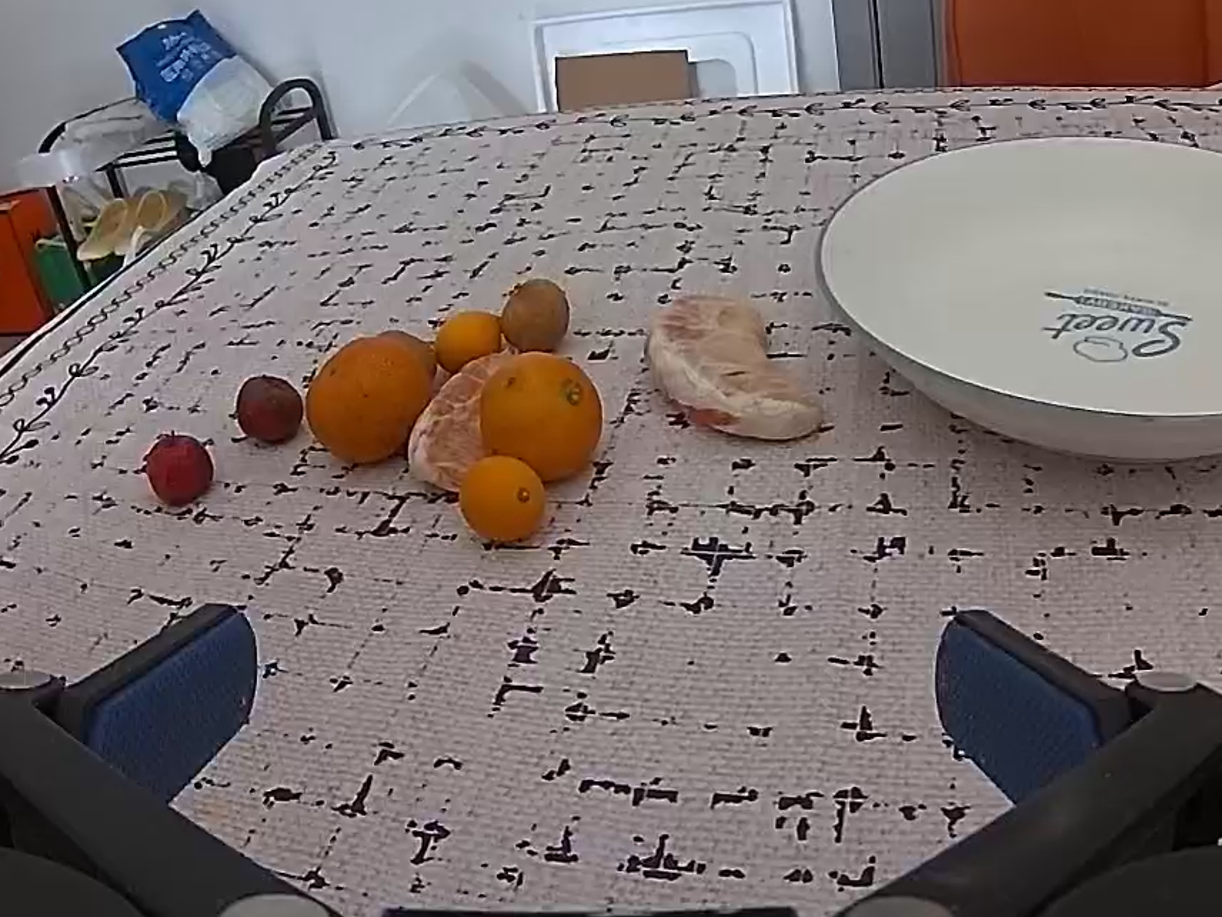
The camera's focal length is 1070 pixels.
how wide would u say the small orange at (540, 406) is
Report lengths in metres. Number only. 0.037
What depth does the camera see the white plate at (1087, 297) at? Report lengths in metres. Number only. 0.357
